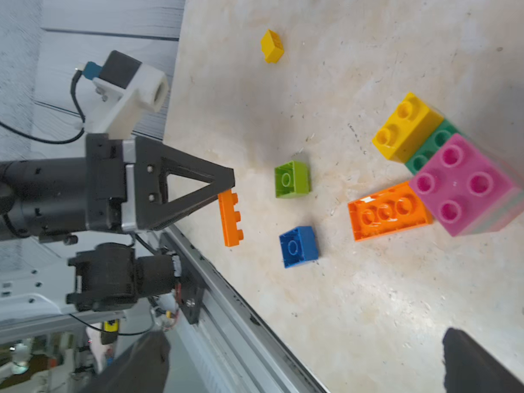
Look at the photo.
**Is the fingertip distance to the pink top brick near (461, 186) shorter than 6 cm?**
no

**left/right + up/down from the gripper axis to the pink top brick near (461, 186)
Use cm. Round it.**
right by 7 cm, up by 3 cm

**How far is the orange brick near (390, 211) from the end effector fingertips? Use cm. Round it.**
14 cm

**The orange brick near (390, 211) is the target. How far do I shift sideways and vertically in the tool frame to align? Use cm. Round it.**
right by 6 cm, down by 4 cm

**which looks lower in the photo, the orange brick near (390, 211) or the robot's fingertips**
the robot's fingertips

